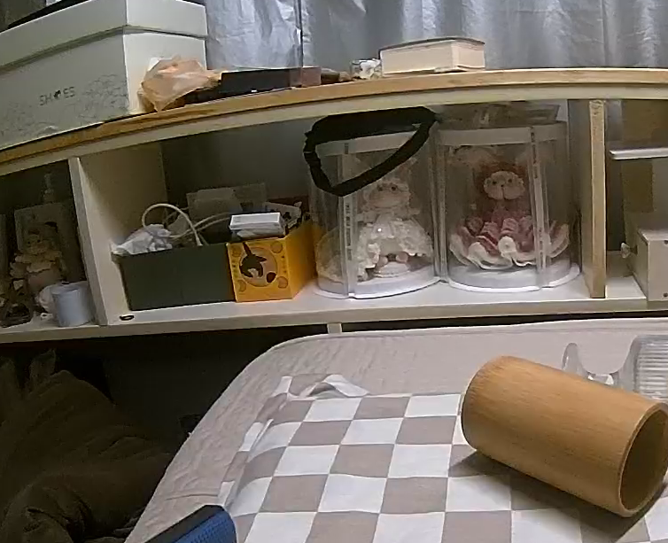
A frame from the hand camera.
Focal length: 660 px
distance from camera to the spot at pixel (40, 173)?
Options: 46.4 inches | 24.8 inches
46.4 inches

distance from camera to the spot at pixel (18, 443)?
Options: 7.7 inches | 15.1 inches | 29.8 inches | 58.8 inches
29.8 inches

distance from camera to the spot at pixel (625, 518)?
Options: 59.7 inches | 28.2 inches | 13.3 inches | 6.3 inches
13.3 inches

